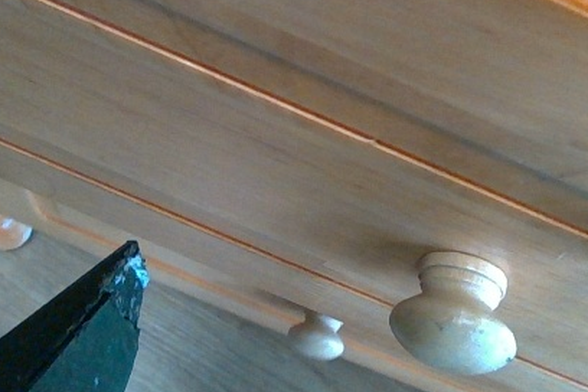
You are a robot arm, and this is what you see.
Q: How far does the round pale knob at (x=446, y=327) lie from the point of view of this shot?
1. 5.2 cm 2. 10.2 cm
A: 2. 10.2 cm
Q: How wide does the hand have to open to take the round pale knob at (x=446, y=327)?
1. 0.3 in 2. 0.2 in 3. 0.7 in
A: 3. 0.7 in
